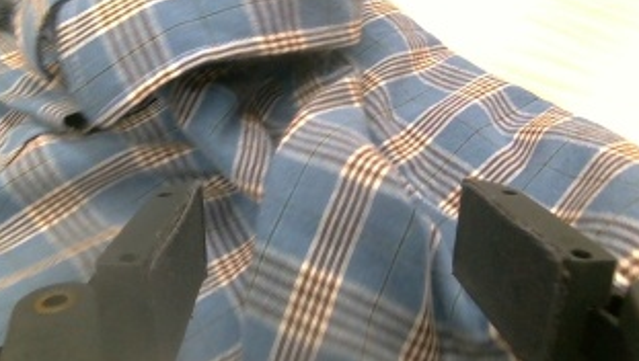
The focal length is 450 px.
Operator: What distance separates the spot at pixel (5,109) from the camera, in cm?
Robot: roughly 20.1 cm
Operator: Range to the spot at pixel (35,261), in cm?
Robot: roughly 15.0 cm
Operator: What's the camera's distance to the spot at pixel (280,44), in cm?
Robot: roughly 14.6 cm
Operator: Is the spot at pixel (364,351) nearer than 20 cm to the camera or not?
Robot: yep
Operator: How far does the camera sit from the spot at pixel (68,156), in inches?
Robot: roughly 6.3 in
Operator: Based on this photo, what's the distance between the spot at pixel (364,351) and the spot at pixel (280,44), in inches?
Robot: roughly 3.9 in
